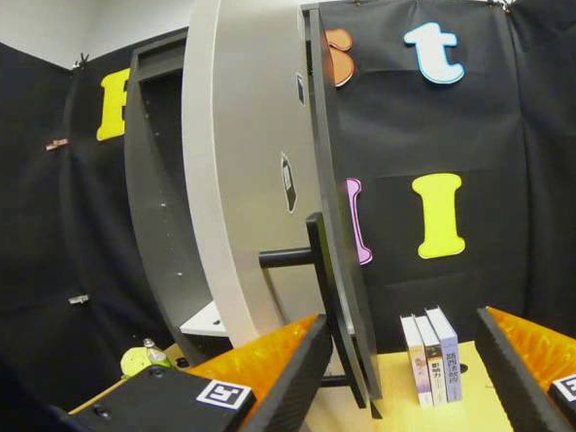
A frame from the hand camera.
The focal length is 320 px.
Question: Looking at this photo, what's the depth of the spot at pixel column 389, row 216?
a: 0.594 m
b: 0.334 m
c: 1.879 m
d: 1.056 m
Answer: d

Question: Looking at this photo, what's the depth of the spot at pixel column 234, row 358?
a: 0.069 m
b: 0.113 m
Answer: b

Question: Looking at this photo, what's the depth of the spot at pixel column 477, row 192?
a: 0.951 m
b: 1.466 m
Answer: a

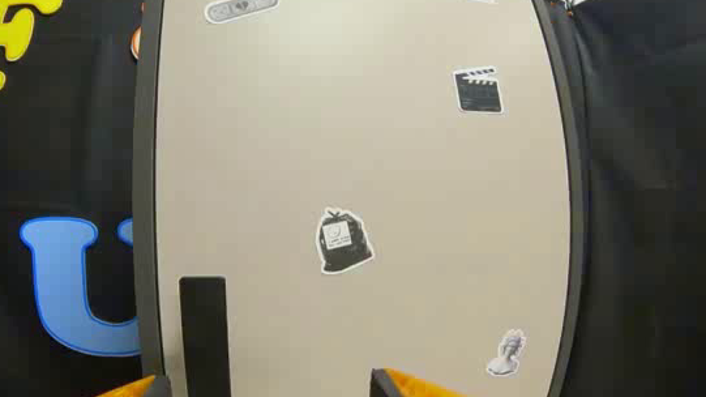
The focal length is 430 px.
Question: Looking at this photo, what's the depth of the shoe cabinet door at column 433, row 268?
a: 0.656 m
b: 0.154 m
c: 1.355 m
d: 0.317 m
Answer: d

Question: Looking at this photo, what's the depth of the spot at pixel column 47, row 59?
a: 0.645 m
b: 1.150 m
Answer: a

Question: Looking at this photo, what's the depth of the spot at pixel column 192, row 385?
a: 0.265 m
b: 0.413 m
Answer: a

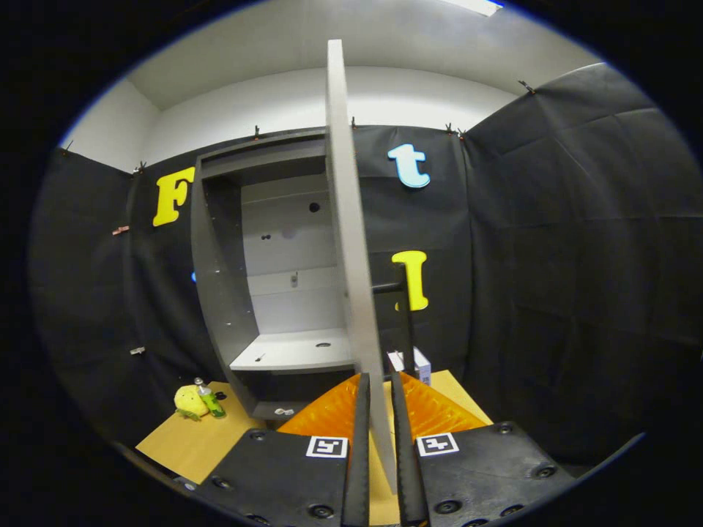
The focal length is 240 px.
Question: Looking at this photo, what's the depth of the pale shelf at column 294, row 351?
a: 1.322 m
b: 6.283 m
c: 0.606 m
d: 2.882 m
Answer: c

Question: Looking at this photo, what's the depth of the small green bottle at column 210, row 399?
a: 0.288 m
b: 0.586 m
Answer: b

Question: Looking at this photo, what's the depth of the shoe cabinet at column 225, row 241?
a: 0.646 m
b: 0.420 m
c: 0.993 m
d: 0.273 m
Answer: a

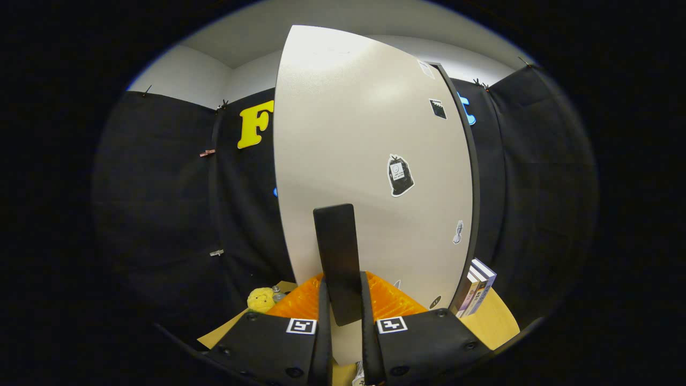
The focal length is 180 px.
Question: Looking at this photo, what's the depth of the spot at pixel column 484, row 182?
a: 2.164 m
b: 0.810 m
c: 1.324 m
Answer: b

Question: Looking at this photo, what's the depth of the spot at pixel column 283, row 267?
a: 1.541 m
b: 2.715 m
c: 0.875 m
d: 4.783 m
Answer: c

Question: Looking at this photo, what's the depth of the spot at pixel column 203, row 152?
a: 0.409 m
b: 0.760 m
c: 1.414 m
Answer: b

